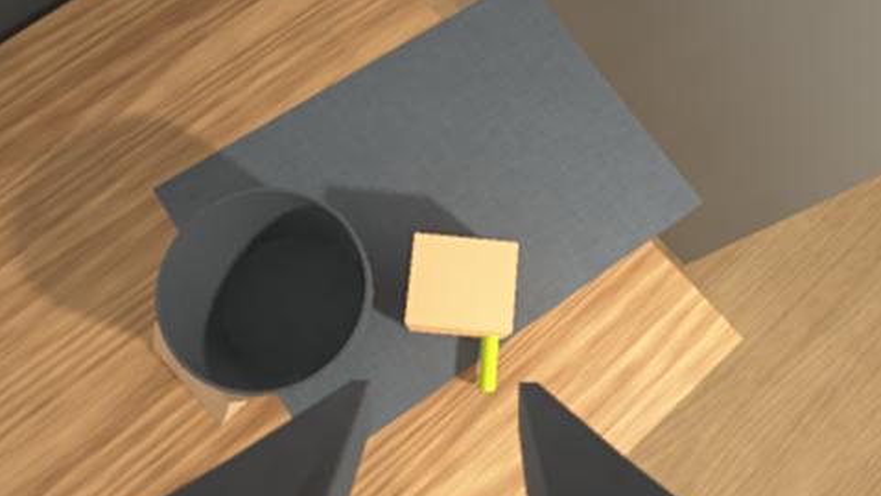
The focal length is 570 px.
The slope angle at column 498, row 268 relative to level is 0°.
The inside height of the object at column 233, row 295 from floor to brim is 8.9 centimeters.
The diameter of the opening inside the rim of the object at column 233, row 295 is 14.8 centimeters.
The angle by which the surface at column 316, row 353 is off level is 0°.
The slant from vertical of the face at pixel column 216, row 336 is 13°.
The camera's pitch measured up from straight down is 13°.
